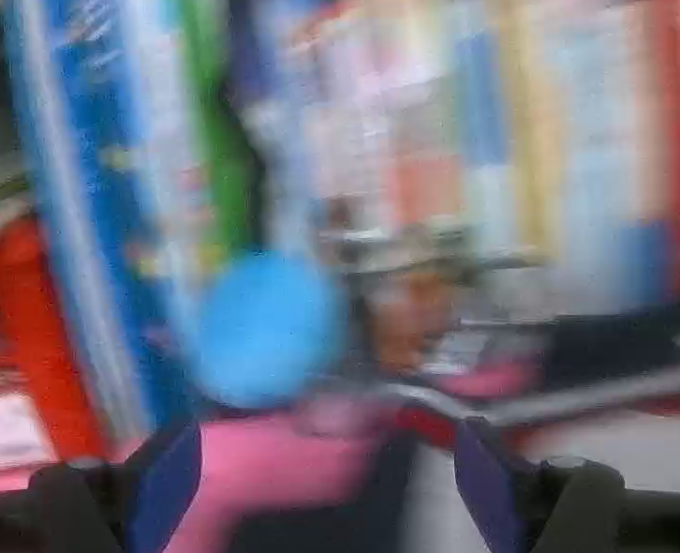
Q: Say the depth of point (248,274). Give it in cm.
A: 31.4 cm
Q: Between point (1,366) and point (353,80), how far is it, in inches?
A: 9.1 in
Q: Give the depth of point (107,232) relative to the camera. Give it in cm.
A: 32.5 cm
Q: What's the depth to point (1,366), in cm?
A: 32.5 cm
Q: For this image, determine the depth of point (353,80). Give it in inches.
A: 13.5 in
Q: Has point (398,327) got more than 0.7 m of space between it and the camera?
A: No
